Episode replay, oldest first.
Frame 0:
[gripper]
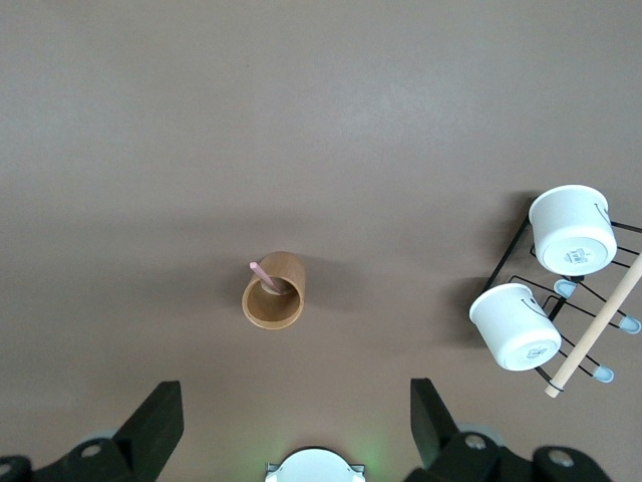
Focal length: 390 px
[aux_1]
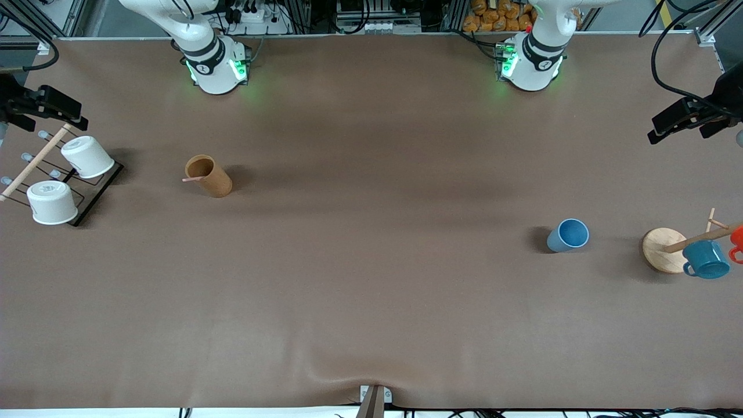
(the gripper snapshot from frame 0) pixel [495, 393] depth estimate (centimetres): 69.1
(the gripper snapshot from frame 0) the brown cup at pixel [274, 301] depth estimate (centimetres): 60.7
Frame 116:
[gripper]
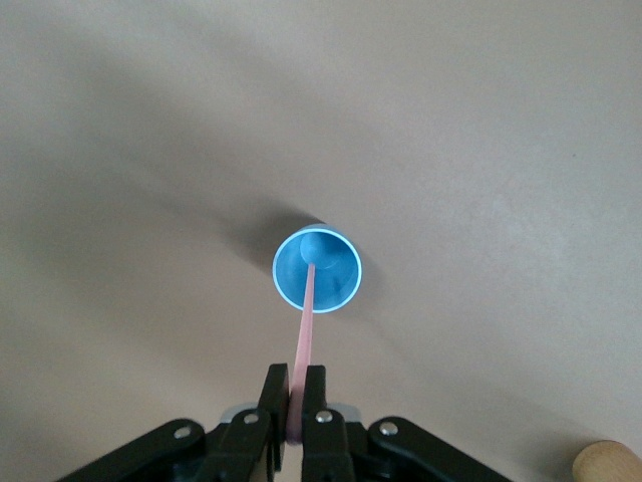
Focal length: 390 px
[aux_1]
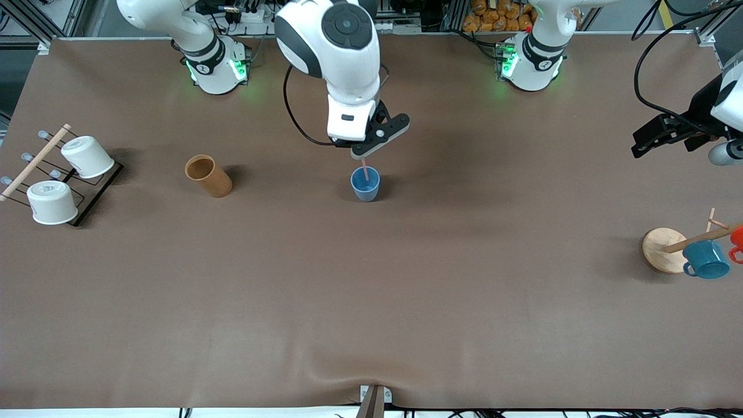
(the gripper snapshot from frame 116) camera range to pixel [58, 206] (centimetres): 44.7
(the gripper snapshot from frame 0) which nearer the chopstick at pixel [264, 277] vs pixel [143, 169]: chopstick at pixel [264, 277]
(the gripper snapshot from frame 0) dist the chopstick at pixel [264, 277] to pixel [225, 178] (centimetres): 19.1
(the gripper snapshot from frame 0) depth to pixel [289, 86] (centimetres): 57.6
